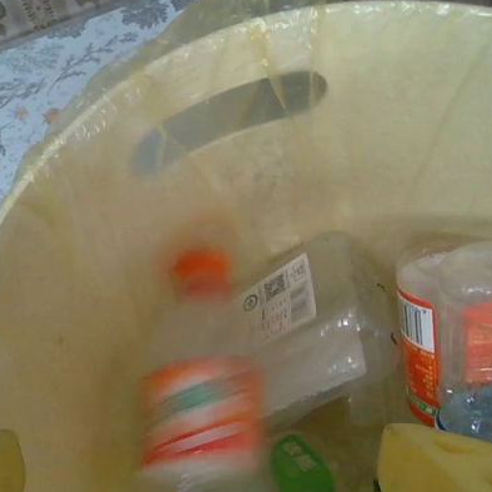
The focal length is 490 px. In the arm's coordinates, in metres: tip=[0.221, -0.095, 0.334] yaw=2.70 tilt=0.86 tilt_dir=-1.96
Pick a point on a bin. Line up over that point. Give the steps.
Bin: pixel (286, 116)
Spot straight below the gripper: (219, 467)
Offset right in the picture ≈ 0.036 m
Offset up in the picture ≈ 0.139 m
Picture right, in the arm's axes = (cos(yaw), sin(yaw)) = (cos(2.70), sin(2.70)) = (-0.904, 0.427)
Picture up, in the arm's axes = (-sin(yaw), cos(yaw)) = (-0.427, -0.904)
Move = offset right × picture right + offset up × picture up = 0.036 × (-0.904, 0.427) + 0.139 × (-0.427, -0.904) = (-0.092, -0.110) m
Goal = tip + move = (0.221, -0.095) + (-0.092, -0.110) = (0.129, -0.205) m
Length of the move = √((-0.092)² + (-0.110)²) = 0.143 m
Lined up to begin with (within 0.02 m)? 0.143 ≥ 0.02, so no
